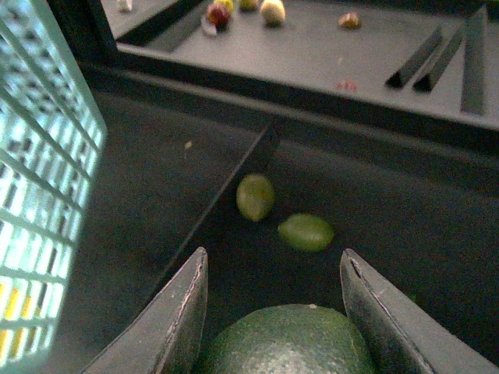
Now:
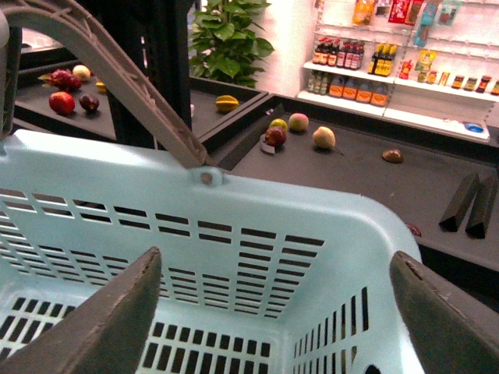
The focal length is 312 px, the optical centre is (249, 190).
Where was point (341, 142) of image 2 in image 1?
[295, 15]
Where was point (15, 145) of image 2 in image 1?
out of view
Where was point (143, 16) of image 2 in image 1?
out of view
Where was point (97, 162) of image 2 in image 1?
out of view
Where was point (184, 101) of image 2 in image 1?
out of view
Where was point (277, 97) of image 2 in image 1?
out of view
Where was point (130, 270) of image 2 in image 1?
on the gripper
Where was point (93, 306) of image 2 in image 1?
on the gripper
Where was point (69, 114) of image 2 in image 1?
out of view
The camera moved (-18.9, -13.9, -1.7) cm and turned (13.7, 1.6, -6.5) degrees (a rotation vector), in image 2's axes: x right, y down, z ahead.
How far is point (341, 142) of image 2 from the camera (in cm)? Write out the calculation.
Match in image 1: (295, 15)
Lens distortion: small
With the camera's turn undone = (295, 15) rotated by (-13.7, -1.6, 6.5) degrees = (296, 108)
Shift in x = 296 − 341 = -45 px
Pixels from centre = 296 − 249 = 47 px
Depth = (focal length × move right − pixels from centre × move ahead) / shift = (312 × (-18.9) − 47 × (-1.7)) / (-45) = (-5896.8 − (-79.9)) / (-45) = -5816.9 / (-45) = 129.3 cm
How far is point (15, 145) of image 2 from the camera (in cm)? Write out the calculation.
Match in image 1: out of view, so can't triangulate
Depth by eye ≈ 19.9 cm
